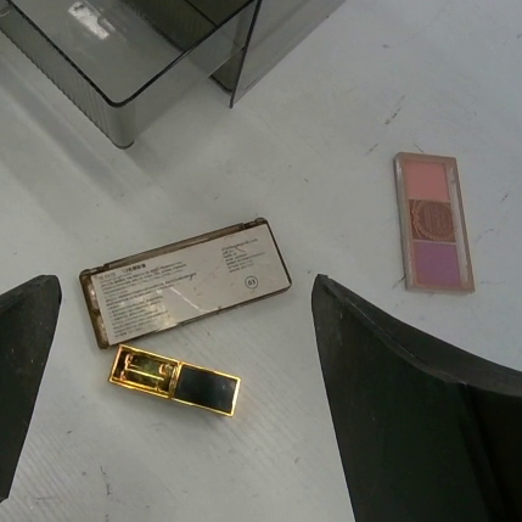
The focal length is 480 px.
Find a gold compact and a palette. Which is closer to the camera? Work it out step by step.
Gold compact: pixel (140, 370), depth ≈ 27.3 cm
Palette: pixel (436, 247), depth ≈ 33.5 cm
Comparison: 27.3 < 33.5
Closer: gold compact
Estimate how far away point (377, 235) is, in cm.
34.1
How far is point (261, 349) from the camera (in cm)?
30.5
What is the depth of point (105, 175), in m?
0.33
